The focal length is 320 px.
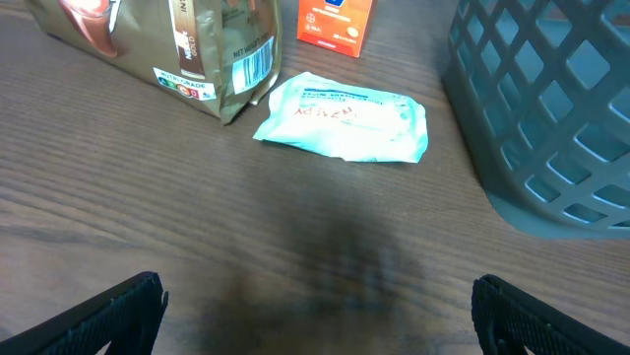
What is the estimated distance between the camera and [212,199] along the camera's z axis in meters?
0.219

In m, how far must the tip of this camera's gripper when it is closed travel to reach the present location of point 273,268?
0.107

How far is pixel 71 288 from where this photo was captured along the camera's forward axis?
0.582 feet

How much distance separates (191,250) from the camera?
197mm

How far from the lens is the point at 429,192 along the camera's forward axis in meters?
0.242

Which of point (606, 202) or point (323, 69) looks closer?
point (606, 202)

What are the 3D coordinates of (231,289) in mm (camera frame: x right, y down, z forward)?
(-50, 65, 187)

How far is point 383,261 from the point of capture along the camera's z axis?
0.679ft

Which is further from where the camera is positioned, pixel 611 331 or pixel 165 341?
pixel 611 331

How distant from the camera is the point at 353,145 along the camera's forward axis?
239 millimetres

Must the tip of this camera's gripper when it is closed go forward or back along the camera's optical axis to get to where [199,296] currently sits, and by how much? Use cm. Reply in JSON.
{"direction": "forward", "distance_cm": 8.8}

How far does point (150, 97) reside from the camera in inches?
10.42

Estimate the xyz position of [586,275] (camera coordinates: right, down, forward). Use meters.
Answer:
(0.184, 0.067, 0.217)

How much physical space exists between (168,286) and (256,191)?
80 mm

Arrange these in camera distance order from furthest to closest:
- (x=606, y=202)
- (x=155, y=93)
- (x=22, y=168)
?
(x=155, y=93)
(x=22, y=168)
(x=606, y=202)

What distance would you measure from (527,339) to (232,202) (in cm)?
18.3

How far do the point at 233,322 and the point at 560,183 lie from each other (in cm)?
19.6

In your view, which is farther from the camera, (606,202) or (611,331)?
(611,331)

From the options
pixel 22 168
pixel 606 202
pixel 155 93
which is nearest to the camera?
pixel 606 202

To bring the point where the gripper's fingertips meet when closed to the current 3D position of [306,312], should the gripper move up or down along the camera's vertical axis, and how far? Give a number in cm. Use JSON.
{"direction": "down", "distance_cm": 4.4}

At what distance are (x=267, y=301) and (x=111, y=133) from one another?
0.173 metres

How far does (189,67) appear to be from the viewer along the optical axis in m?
0.215

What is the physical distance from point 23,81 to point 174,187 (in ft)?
0.556

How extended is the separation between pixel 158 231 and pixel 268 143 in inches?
3.94

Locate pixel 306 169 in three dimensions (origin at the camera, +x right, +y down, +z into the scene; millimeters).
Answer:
(-8, -7, 242)

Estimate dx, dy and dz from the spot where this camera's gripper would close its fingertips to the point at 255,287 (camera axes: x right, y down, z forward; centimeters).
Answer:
(-3.6, 3.1, 9.4)

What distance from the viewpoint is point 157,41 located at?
21.0 centimetres
